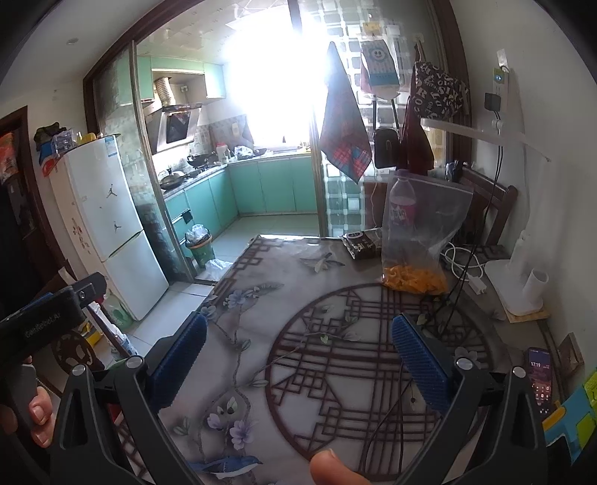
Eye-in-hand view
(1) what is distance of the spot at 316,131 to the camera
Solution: 101.1 centimeters
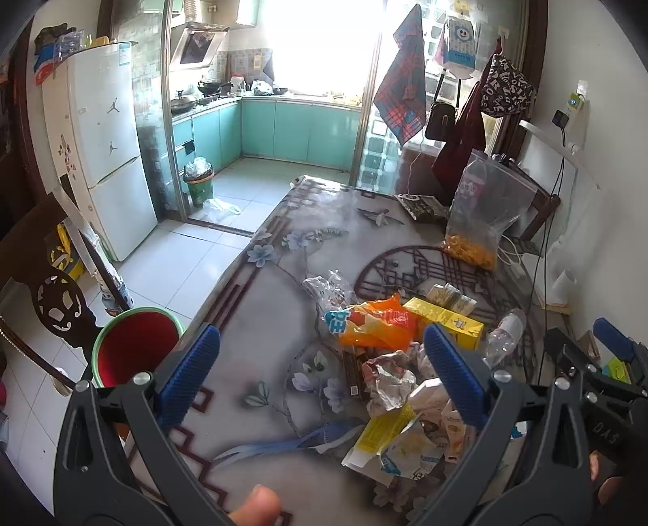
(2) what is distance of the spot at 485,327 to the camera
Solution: 41.0 centimeters
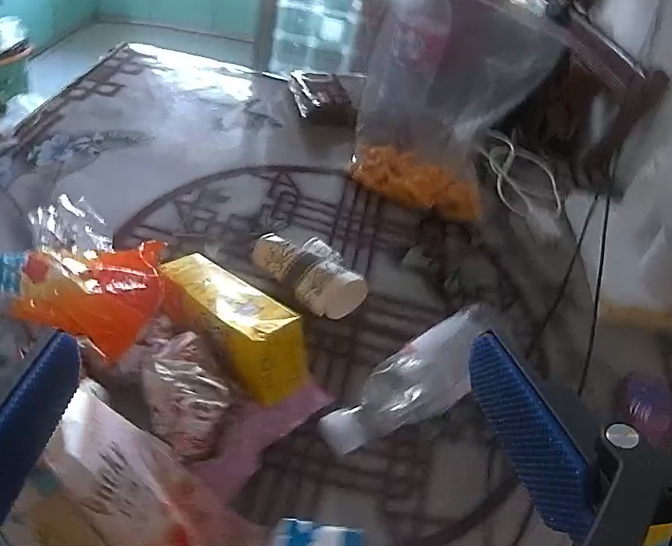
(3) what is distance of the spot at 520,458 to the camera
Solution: 9.3 centimeters
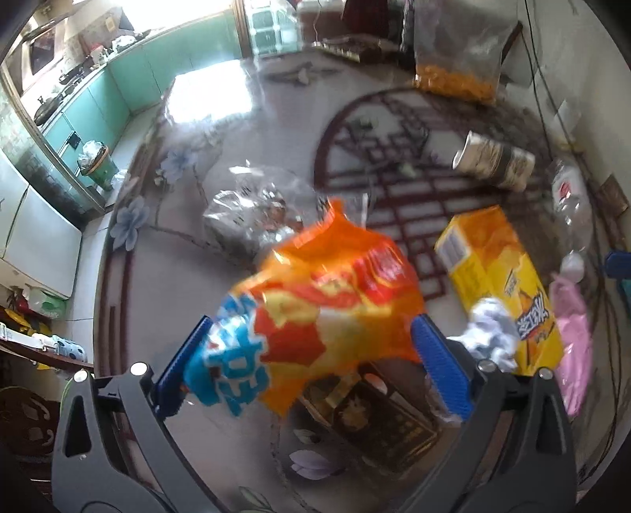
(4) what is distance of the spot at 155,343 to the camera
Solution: 14.9 centimeters
